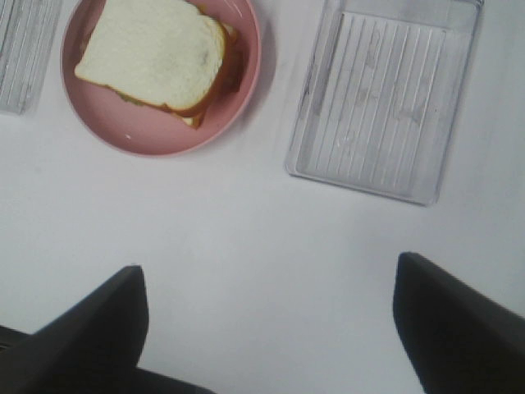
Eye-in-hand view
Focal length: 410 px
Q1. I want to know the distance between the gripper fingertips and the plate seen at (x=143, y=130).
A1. 340 millimeters.

